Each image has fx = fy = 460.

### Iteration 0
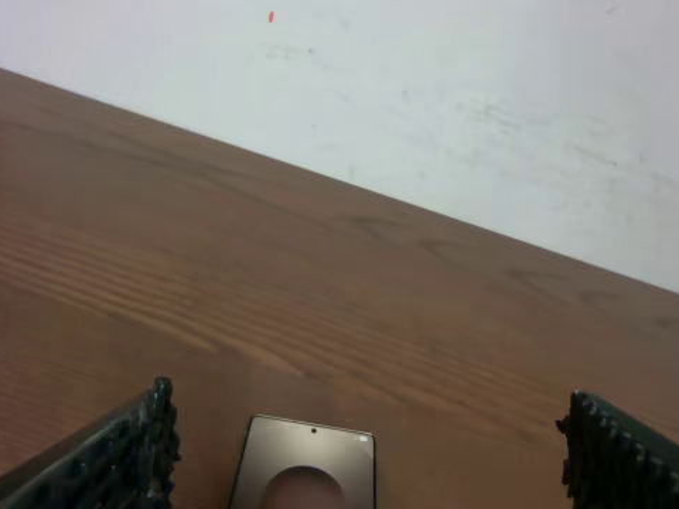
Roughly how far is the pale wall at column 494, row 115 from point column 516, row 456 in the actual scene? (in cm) 39.5 cm
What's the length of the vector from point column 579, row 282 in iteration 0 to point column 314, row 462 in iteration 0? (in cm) 44.5 cm

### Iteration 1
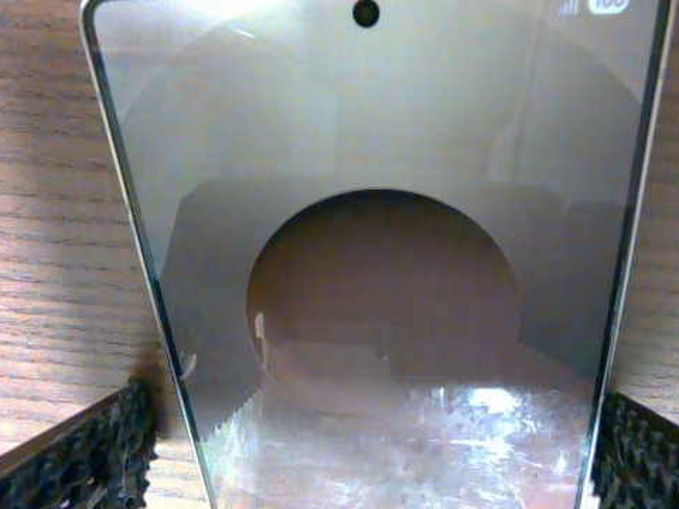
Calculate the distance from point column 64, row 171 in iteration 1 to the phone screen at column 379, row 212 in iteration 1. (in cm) 5.4 cm

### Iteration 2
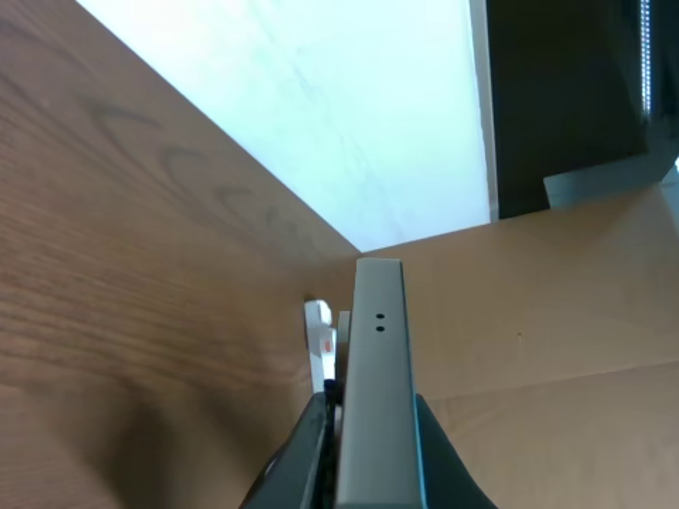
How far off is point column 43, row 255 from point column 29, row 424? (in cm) 12.0 cm
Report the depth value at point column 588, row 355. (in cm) 97.8 cm
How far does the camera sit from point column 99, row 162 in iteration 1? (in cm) 8.0 cm

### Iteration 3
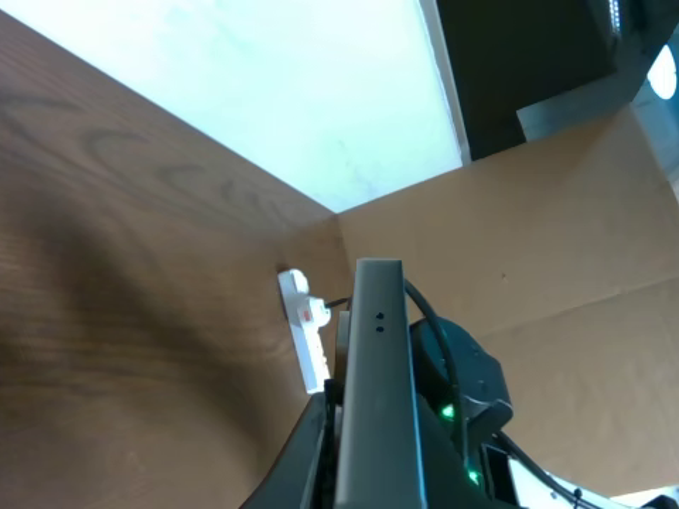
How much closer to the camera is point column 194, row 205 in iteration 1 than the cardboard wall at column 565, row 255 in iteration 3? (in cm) 92.1 cm
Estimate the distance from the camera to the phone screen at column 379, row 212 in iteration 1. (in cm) 7.2 cm
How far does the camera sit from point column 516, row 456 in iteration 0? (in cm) 30.8 cm
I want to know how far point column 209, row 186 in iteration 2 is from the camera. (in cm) 60.5 cm
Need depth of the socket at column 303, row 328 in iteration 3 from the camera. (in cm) 75.4 cm
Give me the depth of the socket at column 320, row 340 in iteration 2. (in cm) 77.7 cm
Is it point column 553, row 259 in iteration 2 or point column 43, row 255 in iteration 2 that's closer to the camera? point column 43, row 255 in iteration 2
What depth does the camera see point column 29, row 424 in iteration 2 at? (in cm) 32.5 cm
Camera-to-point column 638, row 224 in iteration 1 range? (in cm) 7.4 cm
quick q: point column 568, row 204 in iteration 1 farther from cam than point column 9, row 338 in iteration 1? no
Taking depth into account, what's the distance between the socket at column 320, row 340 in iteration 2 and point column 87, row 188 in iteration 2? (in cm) 45.4 cm
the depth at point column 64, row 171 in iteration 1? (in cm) 8.1 cm
